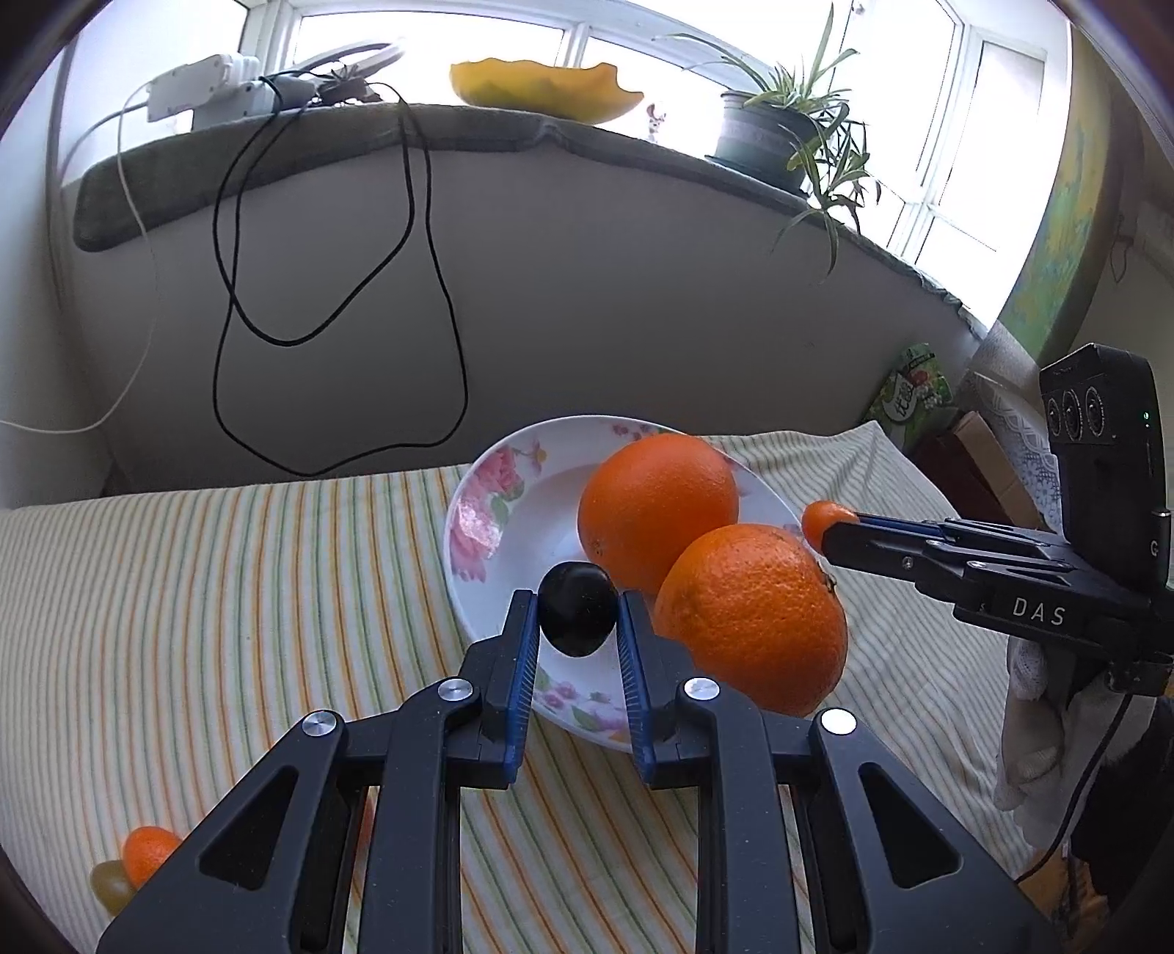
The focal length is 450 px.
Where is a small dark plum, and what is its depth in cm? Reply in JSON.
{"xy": [578, 621], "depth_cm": 11.2}
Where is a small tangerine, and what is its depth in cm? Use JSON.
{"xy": [822, 518], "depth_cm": 17.0}
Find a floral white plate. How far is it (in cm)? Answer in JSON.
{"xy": [507, 544], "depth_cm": 19.2}
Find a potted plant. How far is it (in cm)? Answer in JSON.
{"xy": [771, 133], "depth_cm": 36.7}
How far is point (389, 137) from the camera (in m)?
0.24
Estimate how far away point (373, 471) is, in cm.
46.3
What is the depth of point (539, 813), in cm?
13.0
